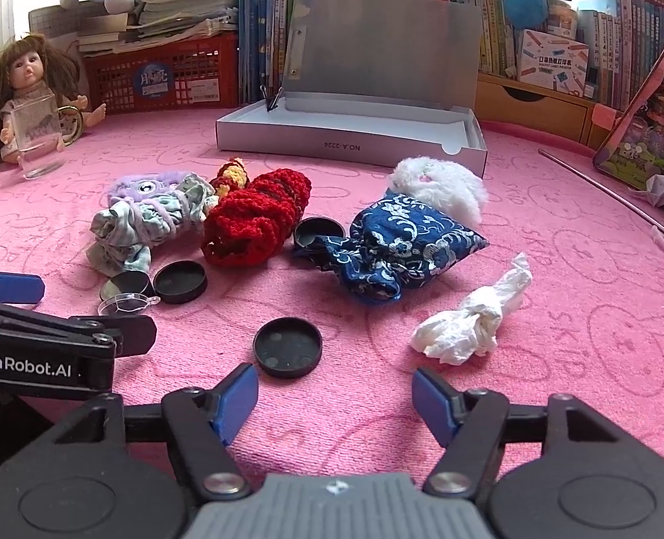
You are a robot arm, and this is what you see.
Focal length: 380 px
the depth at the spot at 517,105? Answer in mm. 545 millimetres.
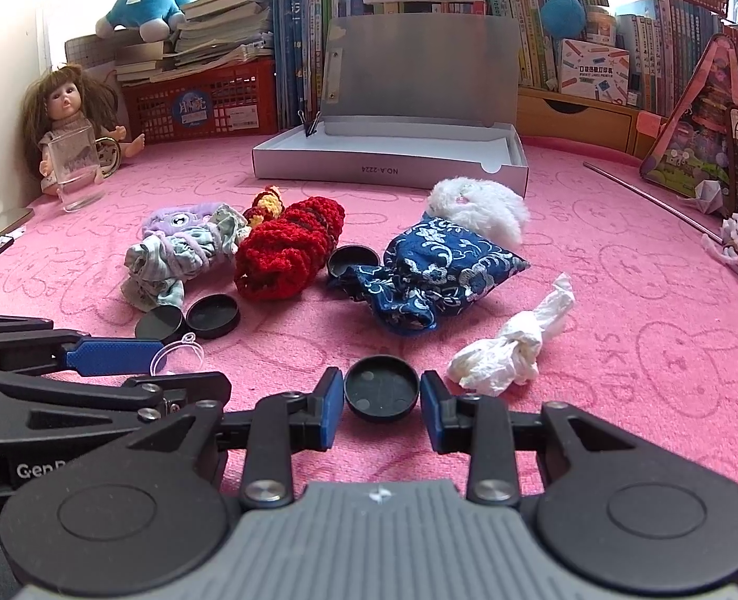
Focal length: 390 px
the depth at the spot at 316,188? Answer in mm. 390 millimetres.
